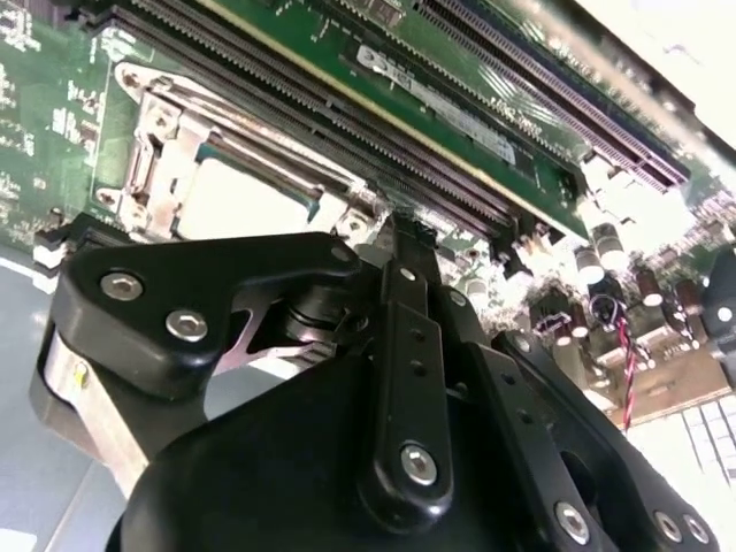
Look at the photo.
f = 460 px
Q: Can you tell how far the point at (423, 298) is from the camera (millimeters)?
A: 113
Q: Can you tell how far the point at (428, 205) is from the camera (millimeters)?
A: 152
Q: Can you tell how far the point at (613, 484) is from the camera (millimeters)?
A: 85
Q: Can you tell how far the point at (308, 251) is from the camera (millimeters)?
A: 109
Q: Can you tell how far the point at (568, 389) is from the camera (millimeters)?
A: 106
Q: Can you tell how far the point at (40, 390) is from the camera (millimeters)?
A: 79
